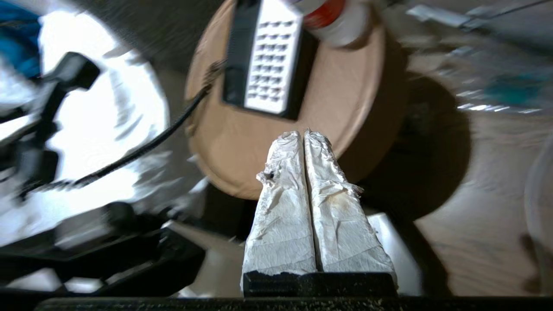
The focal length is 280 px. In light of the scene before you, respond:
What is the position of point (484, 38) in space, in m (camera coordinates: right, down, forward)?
(0.452, -0.262, 0.597)

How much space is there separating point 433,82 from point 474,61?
14.2 cm

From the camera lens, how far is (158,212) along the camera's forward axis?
2.658 feet

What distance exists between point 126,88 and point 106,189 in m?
0.274

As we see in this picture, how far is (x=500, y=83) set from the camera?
0.655m

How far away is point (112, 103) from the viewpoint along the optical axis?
659mm

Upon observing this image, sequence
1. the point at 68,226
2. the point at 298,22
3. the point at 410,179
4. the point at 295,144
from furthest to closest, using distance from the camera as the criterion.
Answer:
the point at 410,179 > the point at 68,226 > the point at 298,22 > the point at 295,144

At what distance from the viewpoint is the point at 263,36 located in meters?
0.402

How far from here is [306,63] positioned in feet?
1.282

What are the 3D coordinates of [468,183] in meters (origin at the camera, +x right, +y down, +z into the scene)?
(0.528, 0.070, 0.760)

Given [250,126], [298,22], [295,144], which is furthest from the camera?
[250,126]

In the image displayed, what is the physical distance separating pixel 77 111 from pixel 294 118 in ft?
2.173

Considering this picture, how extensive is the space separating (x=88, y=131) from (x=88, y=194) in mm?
181

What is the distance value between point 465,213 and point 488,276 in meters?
0.175

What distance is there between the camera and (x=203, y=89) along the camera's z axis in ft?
1.755

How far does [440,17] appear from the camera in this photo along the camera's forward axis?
23.80 inches

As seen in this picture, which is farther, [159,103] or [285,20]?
[159,103]

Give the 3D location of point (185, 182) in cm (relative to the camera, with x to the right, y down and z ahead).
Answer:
(-28.2, 7.6, 84.4)

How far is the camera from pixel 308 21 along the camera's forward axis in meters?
0.316

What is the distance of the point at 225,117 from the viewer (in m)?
0.511

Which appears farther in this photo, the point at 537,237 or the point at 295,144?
the point at 537,237

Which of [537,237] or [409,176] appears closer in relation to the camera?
[537,237]

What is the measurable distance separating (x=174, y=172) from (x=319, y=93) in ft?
1.862
